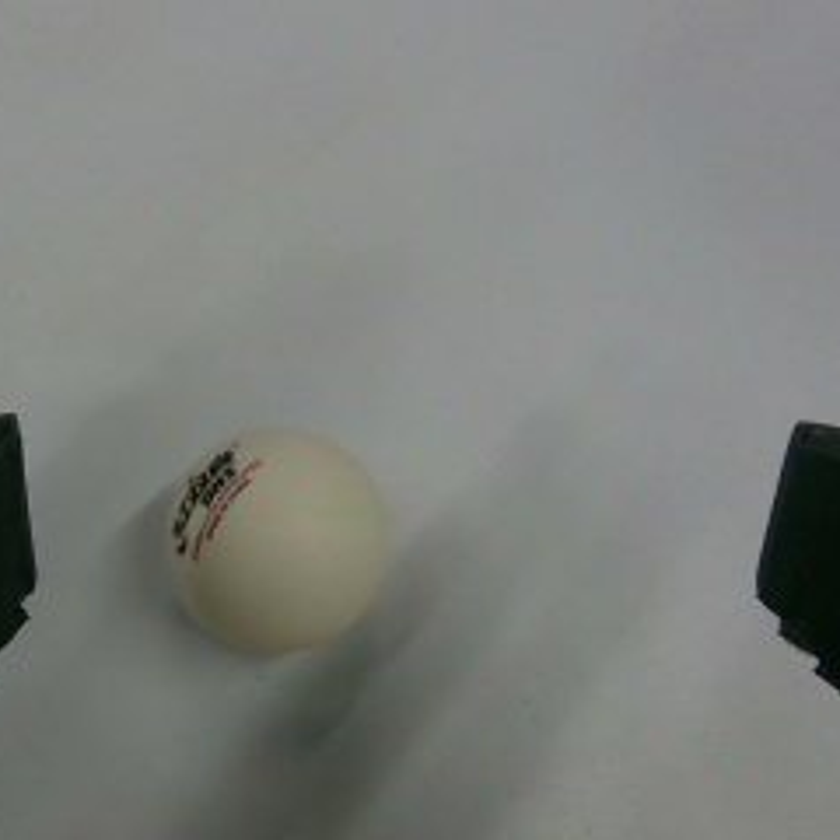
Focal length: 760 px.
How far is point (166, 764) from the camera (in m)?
0.138
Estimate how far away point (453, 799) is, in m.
0.139
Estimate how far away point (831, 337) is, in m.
0.193
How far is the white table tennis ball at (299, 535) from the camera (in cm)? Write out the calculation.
Actual span ≈ 3.6 cm
Opposite edges: (174, 566), (385, 514)
Apparent span = sqrt((385 - 174)^2 + (566 - 514)^2) = 217 px
Distance = focal length * actual span / apparent span = 760 * 3.6 / 217 = 12.6 cm
